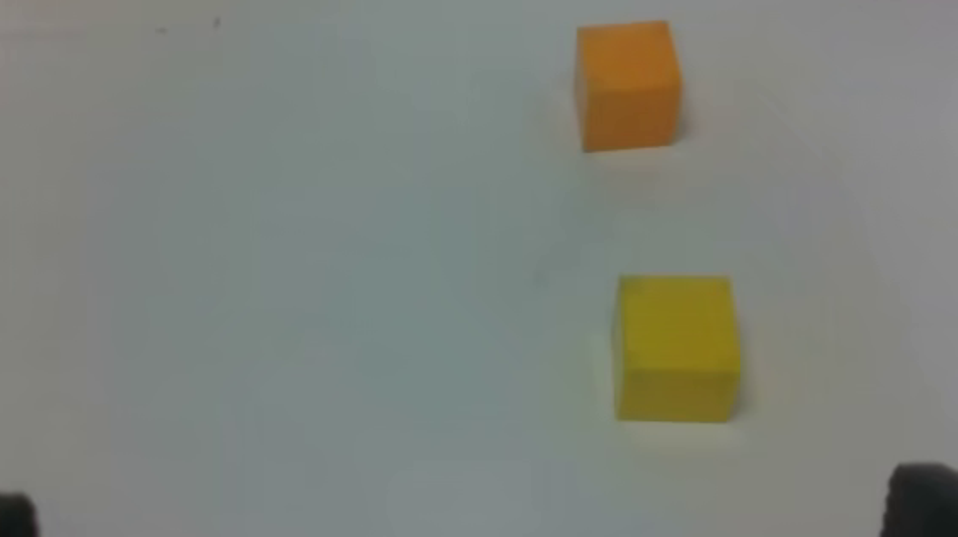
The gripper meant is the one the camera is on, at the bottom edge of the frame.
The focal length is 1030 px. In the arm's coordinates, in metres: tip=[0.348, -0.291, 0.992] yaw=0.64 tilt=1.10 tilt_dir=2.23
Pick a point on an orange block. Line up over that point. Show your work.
Orange block: pixel (627, 63)
Where the gripper would land: below the picture
Error right in the picture ≈ 0.088 m
Error up in the picture ≈ 0.285 m
Picture right, in the arm's axes = (cos(yaw), sin(yaw)) = (cos(0.64), sin(0.64)) = (0.802, 0.597)
Picture up, in the arm's axes = (-sin(yaw), cos(yaw)) = (-0.597, 0.802)
Move = error right · picture right + error up · picture up = 0.088 · (0.802, 0.597) + 0.285 · (-0.597, 0.802) = (-0.100, 0.281) m
New position = tip + move = (0.348, -0.291) + (-0.100, 0.281) = (0.248, -0.010) m
Distance to move = √((-0.100)² + 0.281²) = 0.298 m
Lined up already (within 0.02 m)? 0.298 ≥ 0.02, so no
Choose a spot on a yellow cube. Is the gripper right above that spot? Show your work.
Yellow cube: pixel (676, 332)
Where the gripper would land: below the picture
Error right in the picture ≈ 0.084 m
Error up in the picture ≈ 0.152 m
Picture right, in the arm's axes = (cos(yaw), sin(yaw)) = (cos(0.64), sin(0.64)) = (0.802, 0.597)
Picture up, in the arm's axes = (-sin(yaw), cos(yaw)) = (-0.597, 0.802)
Move = error right · picture right + error up · picture up = 0.084 · (0.802, 0.597) + 0.152 · (-0.597, 0.802) = (-0.023, 0.172) m
New position = tip + move = (0.348, -0.291) + (-0.023, 0.172) = (0.325, -0.119) m
Distance to move = √((-0.023)² + 0.172²) = 0.174 m
Lined up (within 0.02 m)? 0.174 ≥ 0.02, so no
